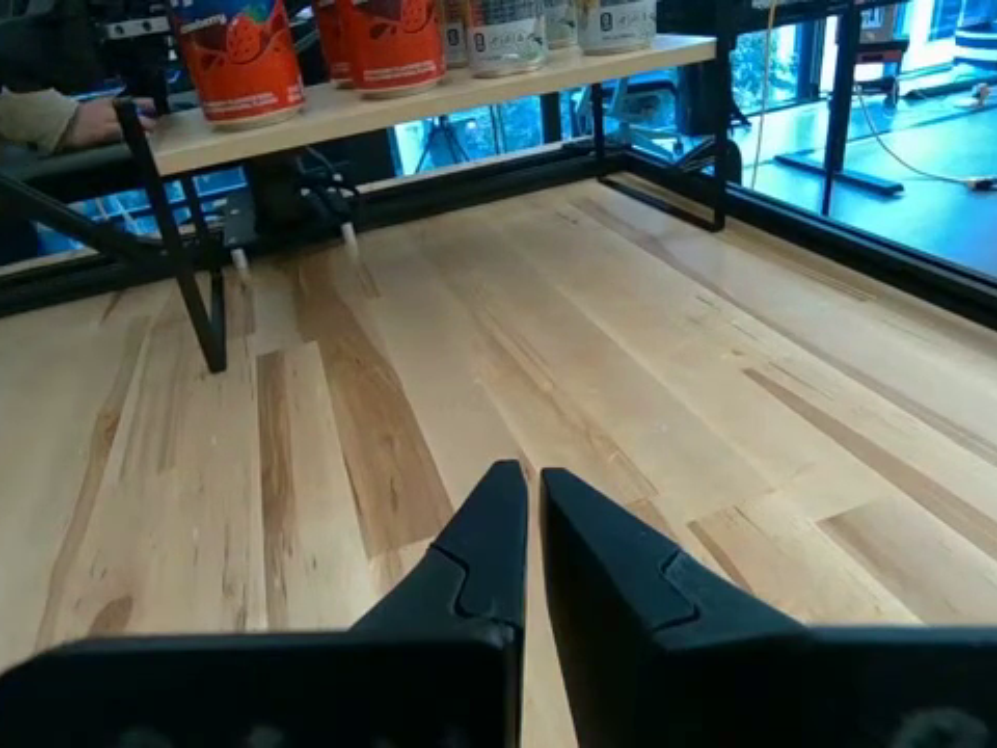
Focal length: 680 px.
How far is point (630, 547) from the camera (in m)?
0.076
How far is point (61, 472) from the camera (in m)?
0.386
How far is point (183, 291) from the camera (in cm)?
43.9
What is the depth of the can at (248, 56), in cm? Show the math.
Real size: about 6.4 cm
Edges: (189, 71), (292, 46)
Apparent size = sqrt((292 - 189)^2 + (71 - 46)^2) = 106 px
Depth = focal length * real size / apparent size = 680 * 6.4 / 106 = 41.1 cm
